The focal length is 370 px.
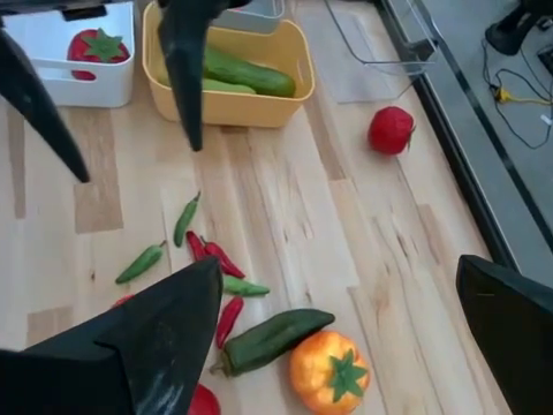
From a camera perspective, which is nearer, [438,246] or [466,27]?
[438,246]

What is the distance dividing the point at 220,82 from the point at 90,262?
28.5 cm

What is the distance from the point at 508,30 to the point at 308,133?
2.64 metres

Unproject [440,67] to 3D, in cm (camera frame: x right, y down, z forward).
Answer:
(98.4, -83.7, 214.9)

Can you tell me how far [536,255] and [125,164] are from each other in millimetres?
1944

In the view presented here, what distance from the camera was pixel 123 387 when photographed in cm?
6.3

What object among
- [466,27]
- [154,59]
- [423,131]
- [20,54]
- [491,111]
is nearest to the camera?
[20,54]

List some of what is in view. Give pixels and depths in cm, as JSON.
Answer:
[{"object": "tomato", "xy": [99, 47], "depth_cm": 43.7}]

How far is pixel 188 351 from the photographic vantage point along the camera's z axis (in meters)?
0.09

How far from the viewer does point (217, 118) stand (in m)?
0.49

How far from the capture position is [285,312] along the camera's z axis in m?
0.41

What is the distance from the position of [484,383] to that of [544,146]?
2.21 m

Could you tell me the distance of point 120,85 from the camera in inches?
17.70

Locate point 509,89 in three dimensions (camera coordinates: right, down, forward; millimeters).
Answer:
(1496, -758, 2260)

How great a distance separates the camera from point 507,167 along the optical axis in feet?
6.34

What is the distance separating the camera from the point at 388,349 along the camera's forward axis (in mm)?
441

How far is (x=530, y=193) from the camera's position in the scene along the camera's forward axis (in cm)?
189.5

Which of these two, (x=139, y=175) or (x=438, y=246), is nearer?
(x=139, y=175)
